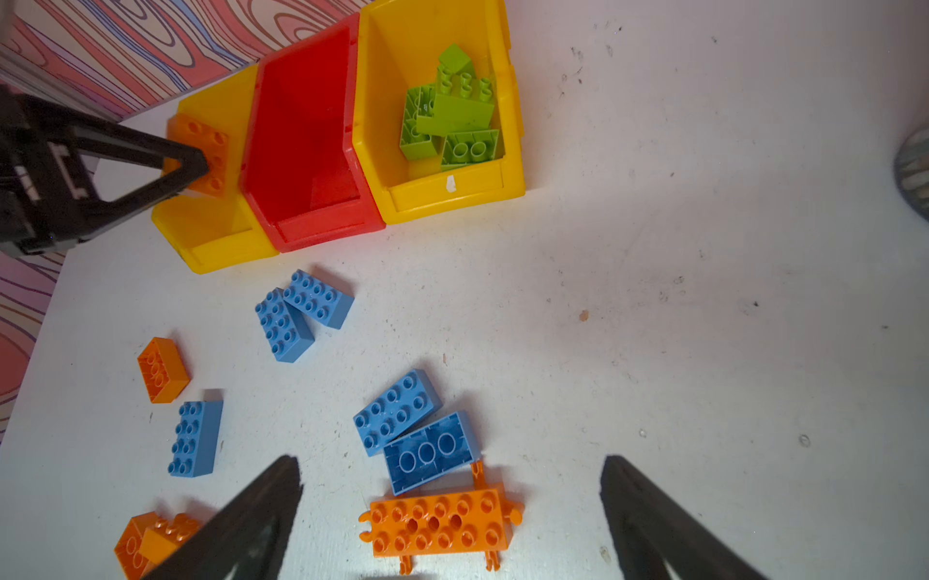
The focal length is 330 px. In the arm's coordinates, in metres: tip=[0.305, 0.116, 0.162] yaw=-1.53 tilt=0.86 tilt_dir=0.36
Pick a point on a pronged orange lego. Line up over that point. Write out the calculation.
Pronged orange lego: pixel (453, 522)
Going straight down, the gripper lands at: (524, 439)
Gap right in the image ≈ -0.047 m
Gap up in the image ≈ -0.048 m
Image right, in the arm's axes = (cos(yaw), sin(yaw)) = (cos(-1.53), sin(-1.53)) = (0.041, -0.999)
Image up, in the arm's axes = (-sin(yaw), cos(yaw)) = (0.999, 0.041)
Move = gap right × image right + gap up × image up = -0.047 × (0.041, -0.999) + (-0.048) × (0.999, 0.041) = (-0.050, 0.045) m
New position = tip + move = (0.305, 0.116) + (-0.050, 0.045) = (0.255, 0.161) m
Length of the move = √((-0.050)² + 0.045²) = 0.067 m
Already lined up (within 0.02 m)? 0.067 ≥ 0.02, so no
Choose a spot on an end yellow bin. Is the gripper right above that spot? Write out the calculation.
End yellow bin: pixel (408, 31)
Going straight down, the gripper lands at: (524, 439)
Gap right in the image ≈ -0.078 m
Gap up in the image ≈ 0.330 m
Image right, in the arm's axes = (cos(yaw), sin(yaw)) = (cos(-1.53), sin(-1.53)) = (0.041, -0.999)
Image up, in the arm's axes = (-sin(yaw), cos(yaw)) = (0.999, 0.041)
Move = gap right × image right + gap up × image up = -0.078 × (0.041, -0.999) + 0.330 × (0.999, 0.041) = (0.326, 0.091) m
New position = tip + move = (0.305, 0.116) + (0.326, 0.091) = (0.631, 0.207) m
Length of the move = √(0.326² + 0.091²) = 0.338 m
Lined up (within 0.02 m)? 0.338 ≥ 0.02, so no
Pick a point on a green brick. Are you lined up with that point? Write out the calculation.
Green brick: pixel (469, 148)
Going straight down, the gripper lands at: (524, 439)
Gap right in the image ≈ -0.030 m
Gap up in the image ≈ 0.223 m
Image right, in the arm's axes = (cos(yaw), sin(yaw)) = (cos(-1.53), sin(-1.53)) = (0.041, -0.999)
Image up, in the arm's axes = (-sin(yaw), cos(yaw)) = (0.999, 0.041)
Move = gap right × image right + gap up × image up = -0.030 × (0.041, -0.999) + 0.223 × (0.999, 0.041) = (0.222, 0.039) m
New position = tip + move = (0.305, 0.116) + (0.222, 0.039) = (0.527, 0.155) m
Length of the move = √(0.222² + 0.039²) = 0.225 m
Lined up (within 0.02 m)? 0.225 ≥ 0.02, so no
